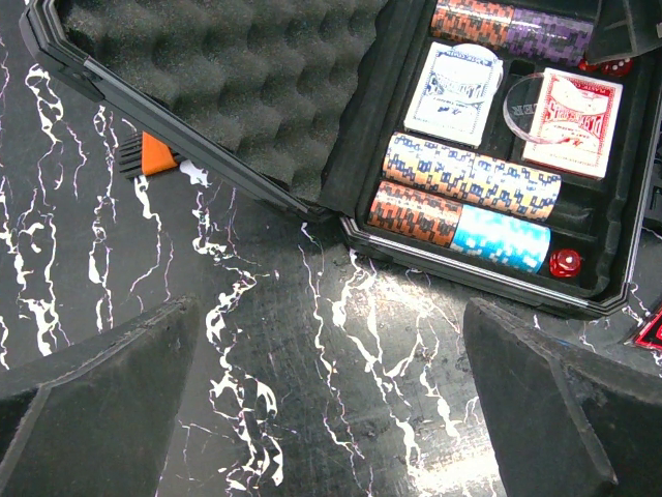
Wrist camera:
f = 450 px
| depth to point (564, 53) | 0.382 m |
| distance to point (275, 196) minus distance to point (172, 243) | -0.094 m |
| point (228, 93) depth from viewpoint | 0.290 m |
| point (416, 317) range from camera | 0.367 m |
